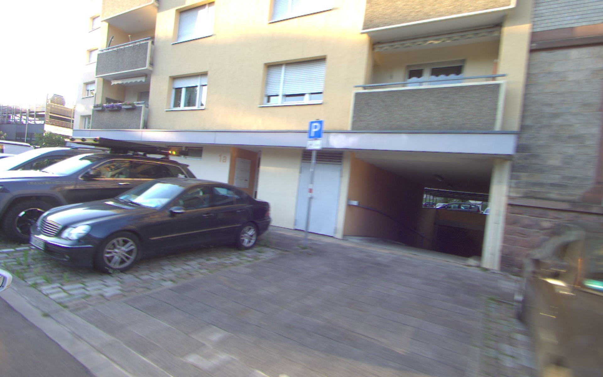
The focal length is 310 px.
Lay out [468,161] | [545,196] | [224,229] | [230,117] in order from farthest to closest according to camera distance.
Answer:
[230,117] > [468,161] > [545,196] > [224,229]

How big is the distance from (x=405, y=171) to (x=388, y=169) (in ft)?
1.98

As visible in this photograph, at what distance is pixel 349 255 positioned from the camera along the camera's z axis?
7037mm

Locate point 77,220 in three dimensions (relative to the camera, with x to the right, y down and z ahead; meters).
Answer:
(-3.24, 0.33, 4.46)

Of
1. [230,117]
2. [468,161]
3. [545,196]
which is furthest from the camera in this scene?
[230,117]

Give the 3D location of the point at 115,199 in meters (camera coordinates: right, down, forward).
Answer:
(-3.45, 0.05, 5.70)

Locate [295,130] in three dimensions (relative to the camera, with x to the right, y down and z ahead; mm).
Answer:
(-251, -2016, 9798)

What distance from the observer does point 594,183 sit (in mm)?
6245

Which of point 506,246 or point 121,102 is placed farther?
point 121,102

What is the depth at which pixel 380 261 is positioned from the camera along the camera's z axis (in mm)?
6826

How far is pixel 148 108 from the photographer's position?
13.9m

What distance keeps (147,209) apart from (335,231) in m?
5.42

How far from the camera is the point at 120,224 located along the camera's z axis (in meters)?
4.55

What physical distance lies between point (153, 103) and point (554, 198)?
47.7 feet

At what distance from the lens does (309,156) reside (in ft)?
31.8

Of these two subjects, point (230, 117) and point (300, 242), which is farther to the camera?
point (230, 117)

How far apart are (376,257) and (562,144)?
451 cm

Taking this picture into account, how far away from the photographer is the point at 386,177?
12.1m

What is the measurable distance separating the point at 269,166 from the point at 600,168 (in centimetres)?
830

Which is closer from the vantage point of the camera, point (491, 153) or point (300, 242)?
point (491, 153)

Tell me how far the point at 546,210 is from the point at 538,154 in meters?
1.17

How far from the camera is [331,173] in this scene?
9.26 meters

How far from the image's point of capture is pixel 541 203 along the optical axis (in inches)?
257
